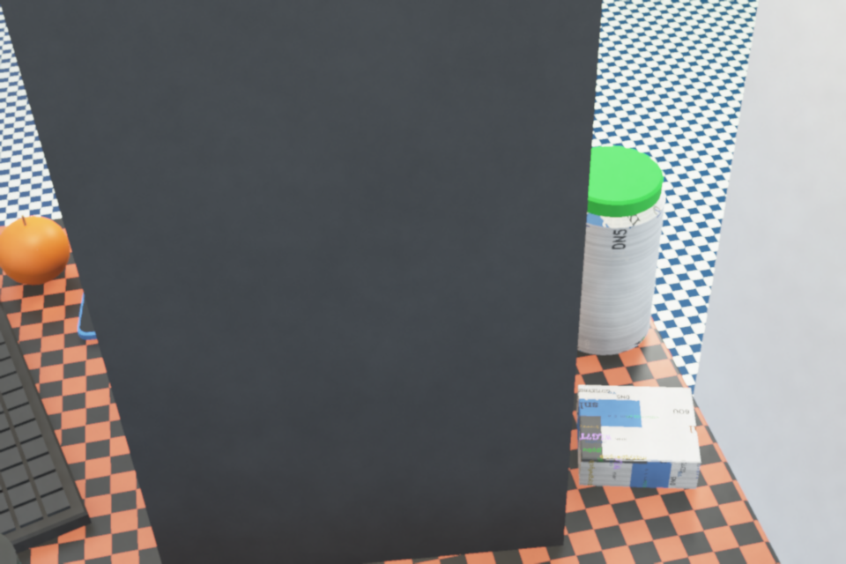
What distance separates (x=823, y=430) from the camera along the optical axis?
1137 millimetres

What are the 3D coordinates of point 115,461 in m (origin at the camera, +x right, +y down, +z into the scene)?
(-0.226, 0.132, 0.883)

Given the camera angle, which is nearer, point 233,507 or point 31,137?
point 233,507

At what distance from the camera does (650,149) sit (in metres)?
2.48

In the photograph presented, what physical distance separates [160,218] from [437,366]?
0.601 ft

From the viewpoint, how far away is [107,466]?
87.9 centimetres

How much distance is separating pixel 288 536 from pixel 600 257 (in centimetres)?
30.0

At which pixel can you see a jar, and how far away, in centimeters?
(620, 249), 87.2 centimeters

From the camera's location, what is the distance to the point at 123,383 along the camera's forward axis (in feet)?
2.23

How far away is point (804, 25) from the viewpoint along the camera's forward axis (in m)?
1.05

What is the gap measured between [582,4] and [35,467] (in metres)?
0.53

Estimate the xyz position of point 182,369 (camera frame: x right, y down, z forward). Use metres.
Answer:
(-0.135, 0.049, 0.676)

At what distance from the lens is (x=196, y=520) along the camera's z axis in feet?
2.50

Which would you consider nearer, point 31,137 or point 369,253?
point 369,253

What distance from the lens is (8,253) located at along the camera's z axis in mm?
1002

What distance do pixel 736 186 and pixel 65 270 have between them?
673mm

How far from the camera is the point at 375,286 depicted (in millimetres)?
648

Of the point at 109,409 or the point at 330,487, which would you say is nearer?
the point at 330,487
